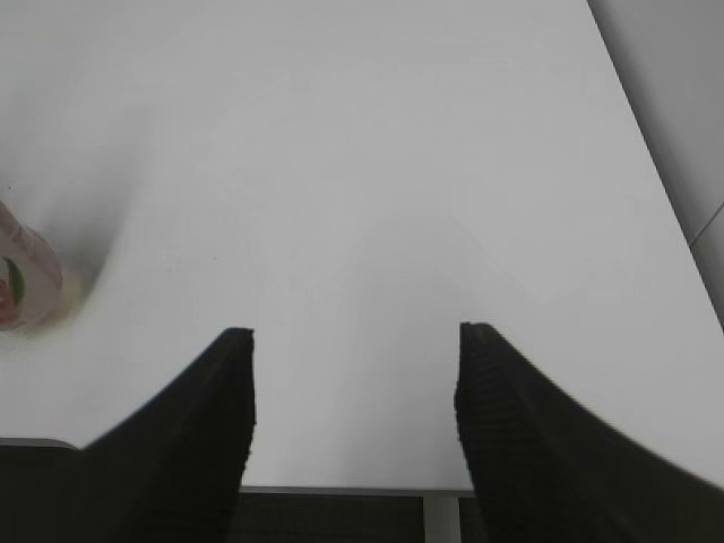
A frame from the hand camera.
how far ahead of the gripper tips is the bottle along its axis
(Unit: m) Answer in a sentence.
Answer:
The gripper's remaining advance to be level with the bottle is 0.189 metres.
To grab the bottle, do I steer left or right? Answer in a sentence.
Answer:
The lateral correction needed for the bottle is to the left.
